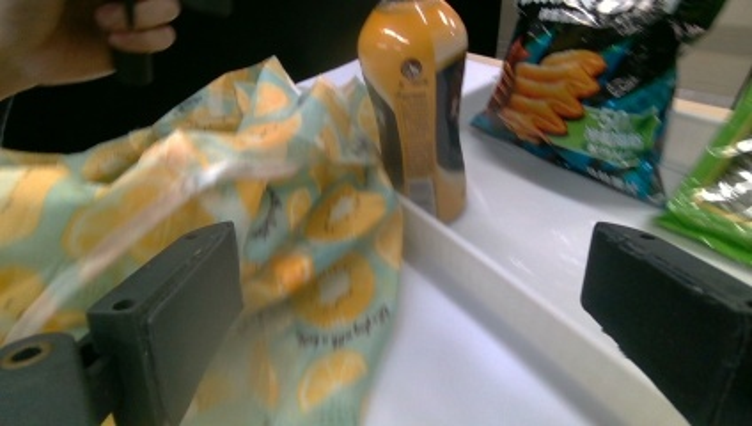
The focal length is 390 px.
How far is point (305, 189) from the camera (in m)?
0.188
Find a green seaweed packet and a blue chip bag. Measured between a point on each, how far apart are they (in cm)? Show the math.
Green seaweed packet: at (708, 208), depth ≈ 21.7 cm
Blue chip bag: at (584, 93), depth ≈ 23.7 cm
Offset in the image plane ≈ 9.3 cm
Depth offset = 23.7 - 21.7 = 2.0 cm
Distance = sqrt(offset in the image plane^2 + depth offset^2) = sqrt(9.3^2 + 2.0^2) = 9.5 cm
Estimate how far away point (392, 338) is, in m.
0.208
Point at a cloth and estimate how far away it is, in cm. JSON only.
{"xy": [258, 157], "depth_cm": 15.1}
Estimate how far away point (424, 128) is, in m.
0.217
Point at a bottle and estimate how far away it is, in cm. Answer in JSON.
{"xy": [414, 34], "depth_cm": 18.9}
